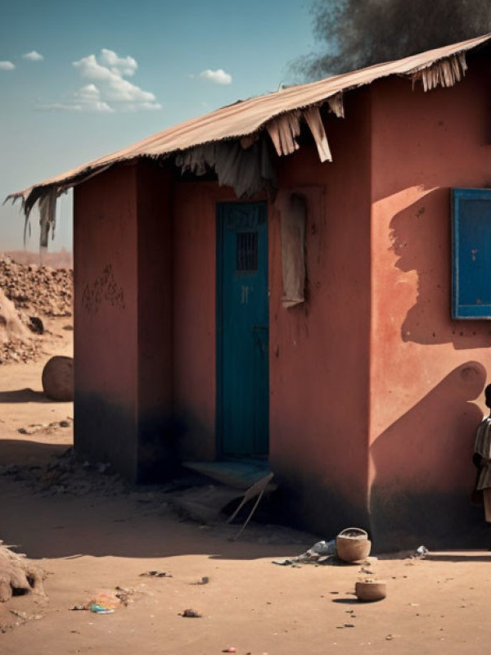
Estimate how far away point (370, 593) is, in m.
6.26
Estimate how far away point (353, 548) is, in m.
7.15
